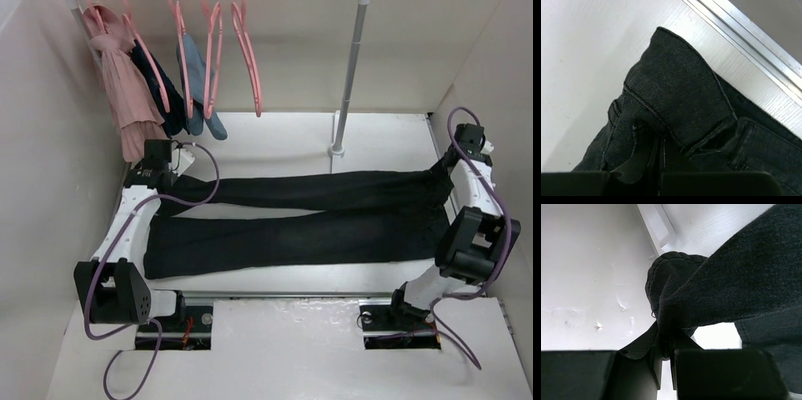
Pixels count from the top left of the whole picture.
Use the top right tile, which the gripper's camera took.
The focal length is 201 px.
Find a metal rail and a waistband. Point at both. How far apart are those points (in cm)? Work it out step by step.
Metal rail: pixel (759, 47), depth ≈ 24.3 cm
Waistband: pixel (675, 90), depth ≈ 13.6 cm
Difference across the image ≈ 12.3 cm
Depth difference = 24.3 − 13.6 = 10.7 cm
Distance = √(difference across the image² + depth difference²) = √(12.3² + 10.7²) = 16.3 cm
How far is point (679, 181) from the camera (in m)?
0.033
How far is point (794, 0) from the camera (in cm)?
22.2
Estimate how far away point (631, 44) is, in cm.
25.8
